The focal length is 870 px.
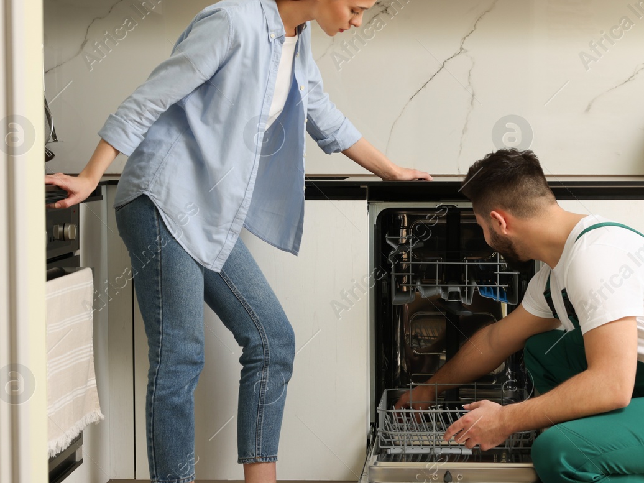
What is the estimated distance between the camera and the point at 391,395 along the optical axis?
2.21m

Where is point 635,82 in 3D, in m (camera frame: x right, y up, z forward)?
(0.95, 0.48, 2.59)

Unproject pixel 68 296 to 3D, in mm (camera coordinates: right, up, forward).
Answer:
(-539, -119, 1900)

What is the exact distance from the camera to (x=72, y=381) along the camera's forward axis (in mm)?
1923

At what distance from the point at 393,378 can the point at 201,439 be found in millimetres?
509

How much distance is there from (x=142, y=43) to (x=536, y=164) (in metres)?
1.38

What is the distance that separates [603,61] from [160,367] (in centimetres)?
161

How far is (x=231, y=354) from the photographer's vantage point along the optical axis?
2.18 m

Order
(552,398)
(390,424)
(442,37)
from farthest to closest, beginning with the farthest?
(442,37), (390,424), (552,398)

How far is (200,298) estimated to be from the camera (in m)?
1.91

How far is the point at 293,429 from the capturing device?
2166 mm

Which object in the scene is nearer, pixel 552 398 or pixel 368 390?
pixel 552 398

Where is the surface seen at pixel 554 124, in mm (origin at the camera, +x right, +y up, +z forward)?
(710, 360, 2626)

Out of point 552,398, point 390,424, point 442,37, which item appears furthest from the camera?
point 442,37

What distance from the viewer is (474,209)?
1.89m

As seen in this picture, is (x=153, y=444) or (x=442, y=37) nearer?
(x=153, y=444)

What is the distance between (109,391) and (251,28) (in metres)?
0.98

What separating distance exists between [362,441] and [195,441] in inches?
16.3

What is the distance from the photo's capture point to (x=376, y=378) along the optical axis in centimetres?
219

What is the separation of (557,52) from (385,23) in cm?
53

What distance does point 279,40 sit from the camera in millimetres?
1921

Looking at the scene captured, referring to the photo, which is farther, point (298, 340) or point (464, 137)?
point (464, 137)

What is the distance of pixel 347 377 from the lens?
7.03 ft
